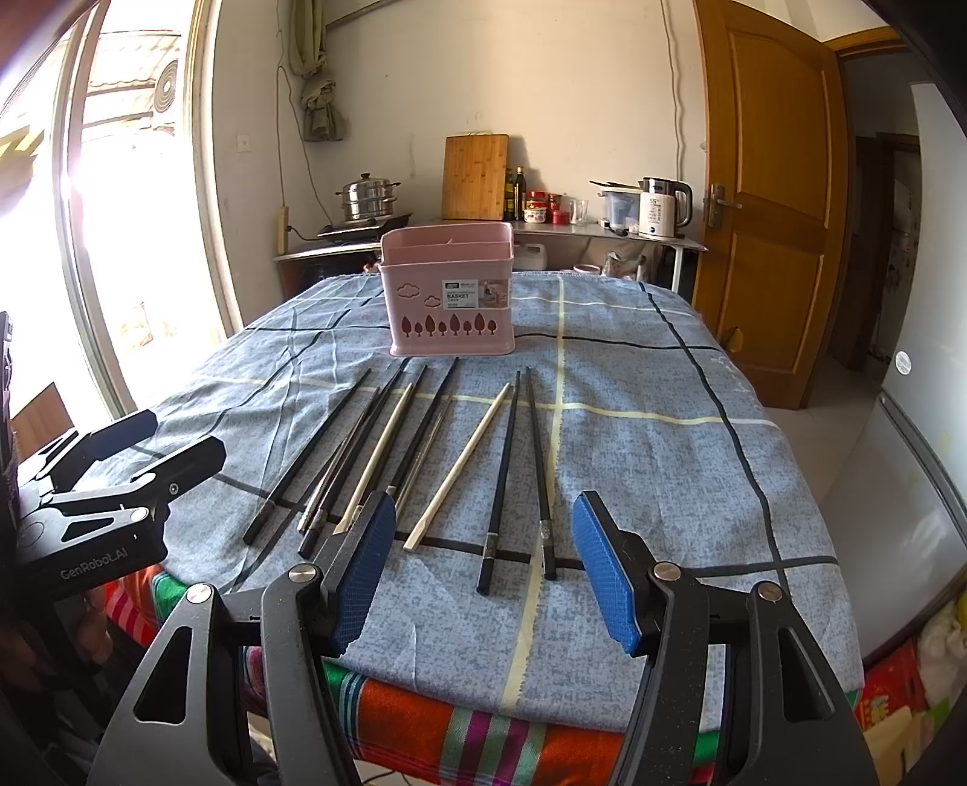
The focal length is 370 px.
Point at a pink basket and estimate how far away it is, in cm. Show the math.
Position in the image: (445, 274)
Opposite edges: (384, 290), (509, 288)
Apparent span = √((509 - 384)² + (290 - 288)²) = 125 px
True span ≈ 13.7 cm
Depth = focal length · true span / apparent span = 370 · 13.7 / 125 = 40.6 cm
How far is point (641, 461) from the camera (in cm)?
26.2
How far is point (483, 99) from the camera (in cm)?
132.8
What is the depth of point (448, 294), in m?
0.390
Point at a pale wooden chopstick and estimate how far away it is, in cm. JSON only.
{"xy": [421, 528], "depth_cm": 22.0}
